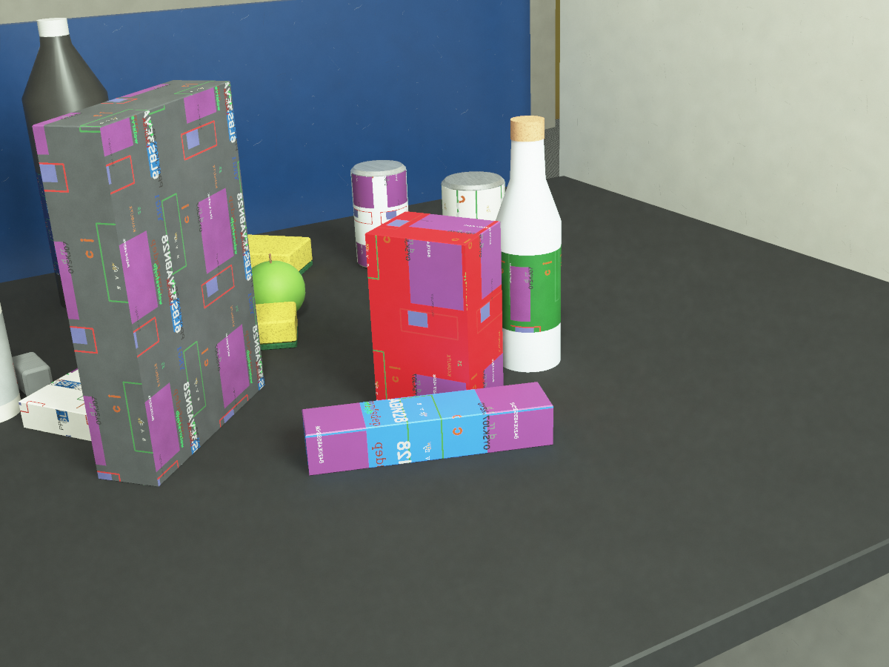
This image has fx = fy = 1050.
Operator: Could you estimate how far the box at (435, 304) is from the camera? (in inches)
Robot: 33.8
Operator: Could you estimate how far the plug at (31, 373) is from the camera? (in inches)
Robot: 38.0
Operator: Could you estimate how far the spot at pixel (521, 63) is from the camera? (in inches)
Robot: 66.9
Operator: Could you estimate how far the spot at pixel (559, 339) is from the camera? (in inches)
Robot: 39.1
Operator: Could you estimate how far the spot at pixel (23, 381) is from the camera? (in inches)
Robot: 38.0
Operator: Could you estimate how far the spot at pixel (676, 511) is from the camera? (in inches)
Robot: 29.7
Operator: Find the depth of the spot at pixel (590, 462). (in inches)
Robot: 32.4
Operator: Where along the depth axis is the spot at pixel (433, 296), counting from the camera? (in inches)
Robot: 33.7
